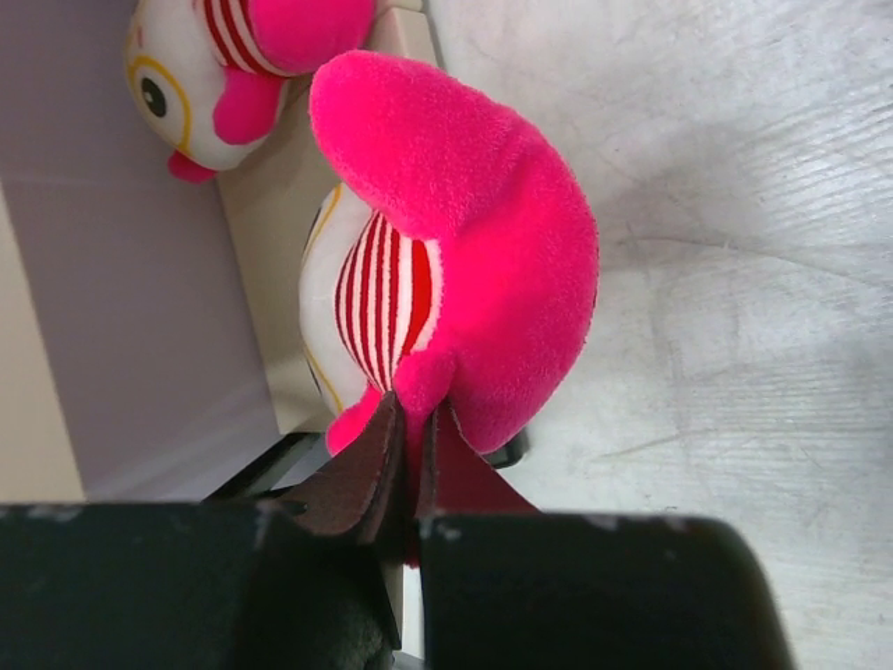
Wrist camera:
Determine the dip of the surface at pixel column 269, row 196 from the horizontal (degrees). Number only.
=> 1
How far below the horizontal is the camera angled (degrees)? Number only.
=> 45
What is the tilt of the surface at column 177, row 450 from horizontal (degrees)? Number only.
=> 89
